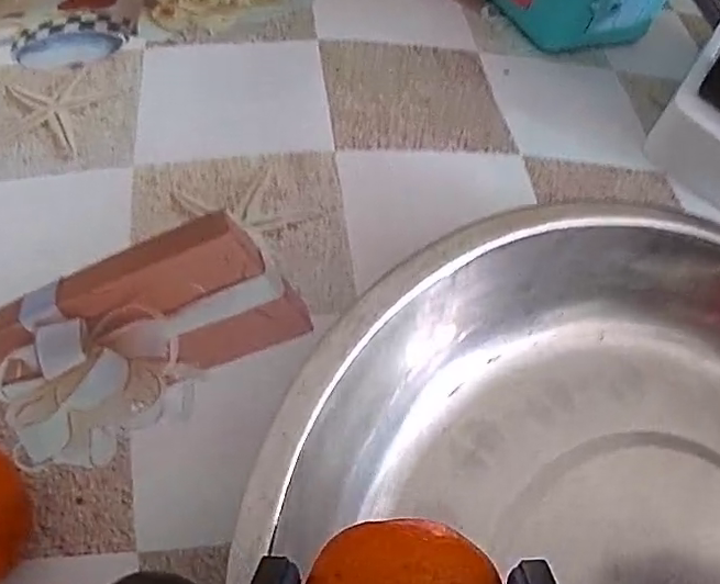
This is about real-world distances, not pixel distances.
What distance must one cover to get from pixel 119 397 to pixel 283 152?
3.83 inches

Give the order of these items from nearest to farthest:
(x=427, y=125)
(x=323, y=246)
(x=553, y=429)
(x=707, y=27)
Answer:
(x=553, y=429), (x=323, y=246), (x=427, y=125), (x=707, y=27)

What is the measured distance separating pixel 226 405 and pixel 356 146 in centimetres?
10.1

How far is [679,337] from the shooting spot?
7.90 inches

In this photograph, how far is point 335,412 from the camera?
151 millimetres

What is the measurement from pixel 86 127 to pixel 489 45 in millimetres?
164

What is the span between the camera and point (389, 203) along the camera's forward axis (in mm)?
217

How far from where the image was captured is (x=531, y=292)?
188 mm

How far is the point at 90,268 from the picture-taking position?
7.56 inches

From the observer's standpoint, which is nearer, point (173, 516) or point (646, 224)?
point (173, 516)

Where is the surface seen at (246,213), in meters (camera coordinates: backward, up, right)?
(-0.208, 0.025, -0.035)

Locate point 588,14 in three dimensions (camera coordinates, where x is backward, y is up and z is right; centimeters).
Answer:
(-25.5, 11.9, 9.2)

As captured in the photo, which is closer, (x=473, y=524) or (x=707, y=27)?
(x=473, y=524)

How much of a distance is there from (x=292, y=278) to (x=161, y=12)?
142 millimetres

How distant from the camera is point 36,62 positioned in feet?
0.768

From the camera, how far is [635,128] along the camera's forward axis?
0.859 ft

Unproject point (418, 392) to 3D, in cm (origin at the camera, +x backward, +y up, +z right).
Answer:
(-17.3, -2.6, 1.5)

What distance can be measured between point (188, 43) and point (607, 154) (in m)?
0.168

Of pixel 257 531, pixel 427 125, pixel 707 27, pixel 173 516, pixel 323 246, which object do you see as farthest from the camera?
pixel 707 27

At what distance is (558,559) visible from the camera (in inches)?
6.51

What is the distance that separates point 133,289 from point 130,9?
0.140 m

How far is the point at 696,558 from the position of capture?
6.68 inches

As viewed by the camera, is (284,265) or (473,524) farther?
(284,265)
